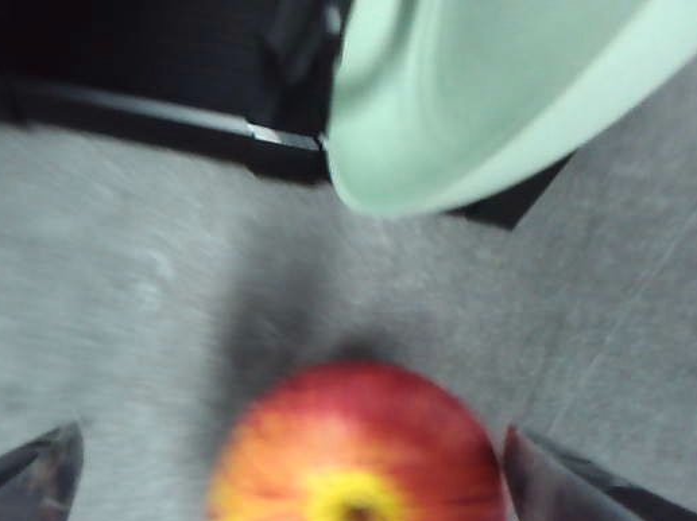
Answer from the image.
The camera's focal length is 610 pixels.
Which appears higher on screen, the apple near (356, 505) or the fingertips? the fingertips
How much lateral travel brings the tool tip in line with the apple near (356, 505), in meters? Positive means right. 0.013
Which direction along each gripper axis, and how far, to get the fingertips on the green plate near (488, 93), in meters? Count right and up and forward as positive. 0.043, 0.071, 0.030
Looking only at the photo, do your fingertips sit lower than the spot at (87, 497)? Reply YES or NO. NO
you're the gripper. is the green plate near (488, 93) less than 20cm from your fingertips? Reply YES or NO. YES
